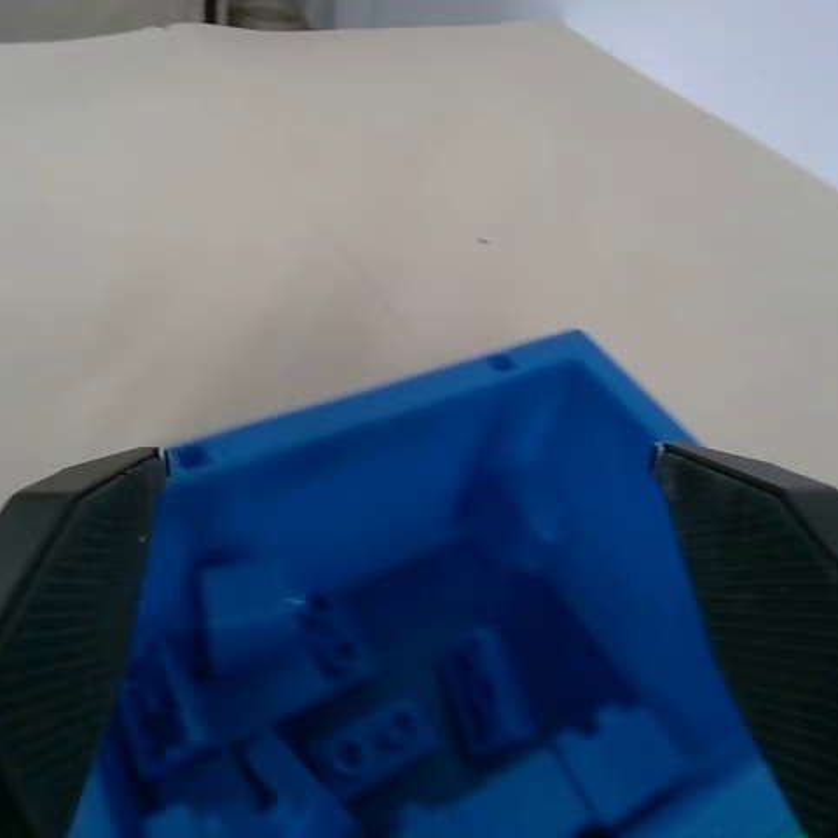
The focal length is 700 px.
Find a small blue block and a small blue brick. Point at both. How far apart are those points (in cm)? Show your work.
Small blue block: at (487, 699), depth ≈ 18.3 cm
Small blue brick: at (166, 734), depth ≈ 15.6 cm
Difference in the image plane ≈ 7.7 cm
Depth difference = 18.3 - 15.6 = 2.7 cm
Distance = sqrt(difference in the image plane^2 + depth difference^2) = sqrt(7.7^2 + 2.7^2) = 8.2 cm
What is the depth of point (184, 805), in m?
0.152
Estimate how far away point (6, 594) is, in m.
0.061
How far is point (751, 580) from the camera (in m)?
0.078
